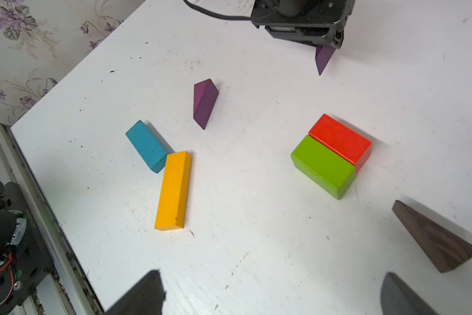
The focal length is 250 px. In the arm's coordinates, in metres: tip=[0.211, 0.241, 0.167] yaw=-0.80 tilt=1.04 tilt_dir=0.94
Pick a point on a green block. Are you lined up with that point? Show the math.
Green block: pixel (316, 161)
Spot straight below the gripper: (317, 301)
Error right in the image ≈ 0.015 m
Error up in the image ≈ 0.115 m
Image right, in the arm's axes = (cos(yaw), sin(yaw)) = (cos(-0.80), sin(-0.80)) = (0.697, -0.717)
Image up, in the arm's axes = (-sin(yaw), cos(yaw)) = (0.717, 0.697)
Move = error right × image right + error up × image up = 0.015 × (0.697, -0.717) + 0.115 × (0.717, 0.697) = (0.093, 0.069) m
New position = tip + move = (0.211, 0.241) + (0.093, 0.069) = (0.304, 0.310) m
Length of the move = √(0.093² + 0.069²) = 0.116 m
Lined up (within 0.02 m)? 0.116 ≥ 0.02, so no
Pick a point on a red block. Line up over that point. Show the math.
Red block: pixel (336, 136)
Spot straight below the gripper: (317, 301)
Error right in the image ≈ 0.038 m
Error up in the image ≈ 0.139 m
Image right, in the arm's axes = (cos(yaw), sin(yaw)) = (cos(-0.80), sin(-0.80)) = (0.697, -0.717)
Image up, in the arm's axes = (-sin(yaw), cos(yaw)) = (0.717, 0.697)
Move = error right × image right + error up × image up = 0.038 × (0.697, -0.717) + 0.139 × (0.717, 0.697) = (0.126, 0.070) m
New position = tip + move = (0.211, 0.241) + (0.126, 0.070) = (0.337, 0.311) m
Length of the move = √(0.126² + 0.070²) = 0.144 m
Lined up before moving (within 0.02 m)? 0.144 ≥ 0.02, so no
